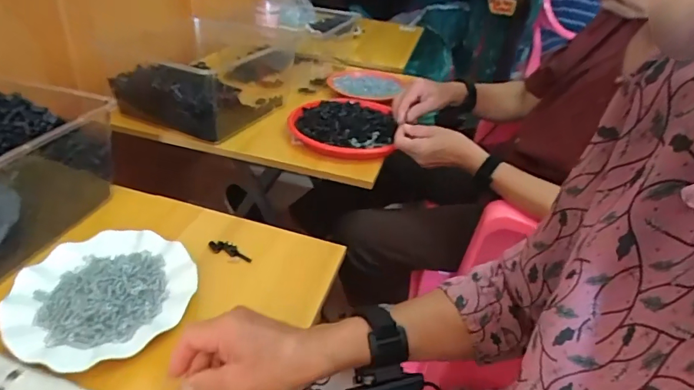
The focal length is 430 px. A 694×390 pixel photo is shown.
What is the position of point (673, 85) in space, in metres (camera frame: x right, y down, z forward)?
(0.169, -0.057, 0.234)

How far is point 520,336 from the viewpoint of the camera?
400 millimetres

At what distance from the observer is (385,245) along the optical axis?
779 mm

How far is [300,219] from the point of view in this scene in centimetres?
117.5

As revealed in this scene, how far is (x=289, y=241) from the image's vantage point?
57.3 cm

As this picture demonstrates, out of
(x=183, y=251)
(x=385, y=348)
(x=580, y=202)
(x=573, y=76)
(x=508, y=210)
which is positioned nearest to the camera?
(x=580, y=202)

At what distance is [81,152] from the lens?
0.543 metres

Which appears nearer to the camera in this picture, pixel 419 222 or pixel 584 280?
pixel 584 280

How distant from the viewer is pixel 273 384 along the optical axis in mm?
341

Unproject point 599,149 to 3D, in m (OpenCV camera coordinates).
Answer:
(0.161, -0.029, 0.287)

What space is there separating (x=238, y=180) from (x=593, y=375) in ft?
3.668

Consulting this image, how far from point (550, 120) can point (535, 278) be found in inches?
21.09

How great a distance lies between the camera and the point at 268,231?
580 mm

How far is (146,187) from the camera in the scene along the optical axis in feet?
4.047

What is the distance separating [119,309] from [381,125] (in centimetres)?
58.7

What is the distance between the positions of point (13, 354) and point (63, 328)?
4.3cm

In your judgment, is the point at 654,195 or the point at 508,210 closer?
the point at 654,195

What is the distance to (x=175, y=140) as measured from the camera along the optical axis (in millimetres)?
789

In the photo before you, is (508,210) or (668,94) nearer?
(668,94)

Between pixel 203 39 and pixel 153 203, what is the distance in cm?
77.4

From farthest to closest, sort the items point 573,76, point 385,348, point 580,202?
point 573,76, point 385,348, point 580,202

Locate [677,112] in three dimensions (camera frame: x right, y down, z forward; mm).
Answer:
(168, -42, 231)

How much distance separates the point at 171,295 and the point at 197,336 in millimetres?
118
